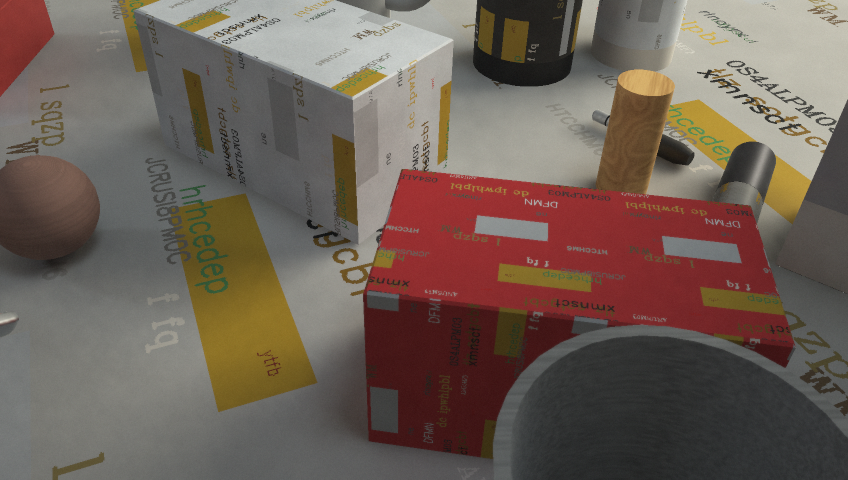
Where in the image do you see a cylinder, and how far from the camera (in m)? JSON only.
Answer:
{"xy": [634, 131], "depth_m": 0.328}

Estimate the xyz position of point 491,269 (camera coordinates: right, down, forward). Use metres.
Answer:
(0.019, 0.008, 0.210)

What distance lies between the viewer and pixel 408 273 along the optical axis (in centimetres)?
20.8

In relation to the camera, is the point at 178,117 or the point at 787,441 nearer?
the point at 787,441

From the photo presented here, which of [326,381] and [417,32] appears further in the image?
[417,32]

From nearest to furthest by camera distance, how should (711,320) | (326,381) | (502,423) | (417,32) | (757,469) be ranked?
(502,423) → (757,469) → (711,320) → (326,381) → (417,32)

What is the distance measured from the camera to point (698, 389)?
15.8cm

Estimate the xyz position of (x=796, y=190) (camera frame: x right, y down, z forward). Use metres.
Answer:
(0.183, -0.024, 0.364)

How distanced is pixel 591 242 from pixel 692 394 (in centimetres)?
7.0

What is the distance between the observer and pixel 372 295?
7.93 inches

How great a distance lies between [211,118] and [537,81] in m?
0.20

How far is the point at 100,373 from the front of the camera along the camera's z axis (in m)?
0.27

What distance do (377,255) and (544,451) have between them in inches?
3.05

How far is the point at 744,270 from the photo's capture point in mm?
212

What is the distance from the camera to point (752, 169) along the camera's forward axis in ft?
1.11

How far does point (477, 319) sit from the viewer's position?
0.661 ft

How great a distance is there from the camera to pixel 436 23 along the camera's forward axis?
505 millimetres

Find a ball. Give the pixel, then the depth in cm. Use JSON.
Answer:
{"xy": [46, 207], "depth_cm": 28.5}

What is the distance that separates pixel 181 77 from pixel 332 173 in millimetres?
92
